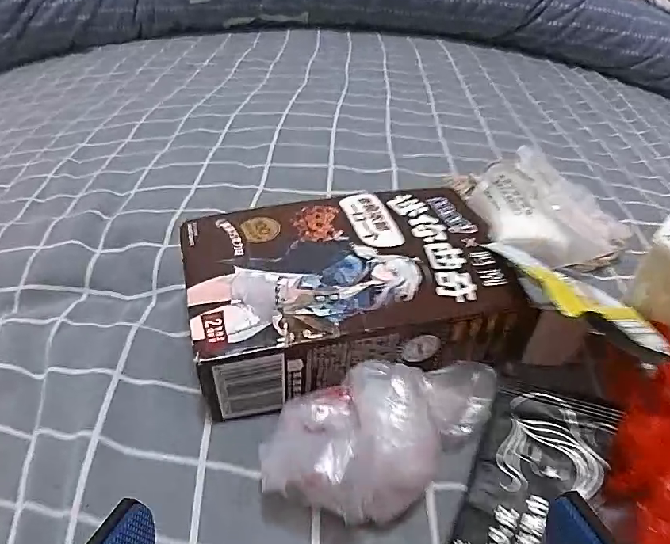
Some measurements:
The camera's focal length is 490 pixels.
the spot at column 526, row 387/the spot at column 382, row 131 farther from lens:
spot at column 382, row 131
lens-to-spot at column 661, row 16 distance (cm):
68.8
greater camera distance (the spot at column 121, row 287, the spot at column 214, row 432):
spot at column 121, row 287
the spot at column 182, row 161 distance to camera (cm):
38.6
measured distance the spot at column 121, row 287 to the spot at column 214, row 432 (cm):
11.9
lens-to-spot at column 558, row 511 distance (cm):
9.4
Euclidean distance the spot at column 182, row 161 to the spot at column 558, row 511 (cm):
37.3
